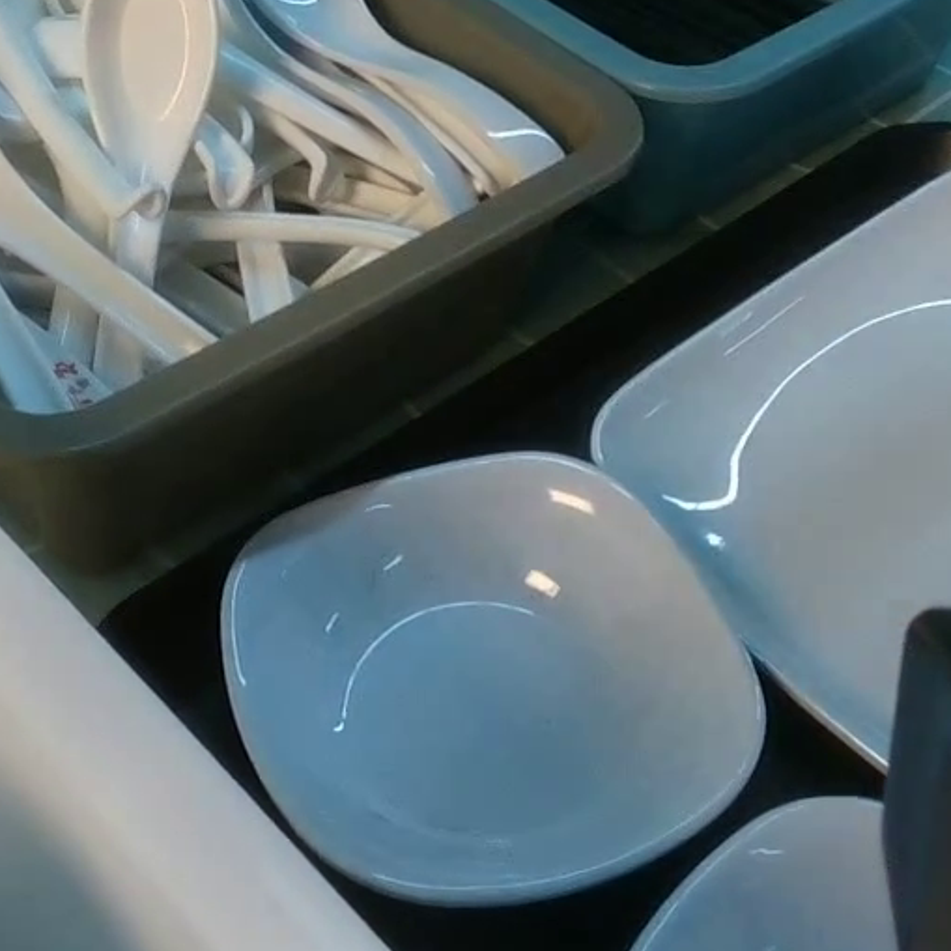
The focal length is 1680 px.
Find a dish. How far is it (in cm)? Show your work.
Location: (482, 656)
Edges: (253, 762), (711, 603)
Span in the image = √((711 - 253)² + (762 - 603)²) = 485 px
Real span ≈ 12.5 cm
Depth = focal length × real span / span in the image = 1680 × 12.5 / 485 = 43.3 cm
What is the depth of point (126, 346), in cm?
45.8
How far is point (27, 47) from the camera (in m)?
0.502
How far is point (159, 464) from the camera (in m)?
0.428
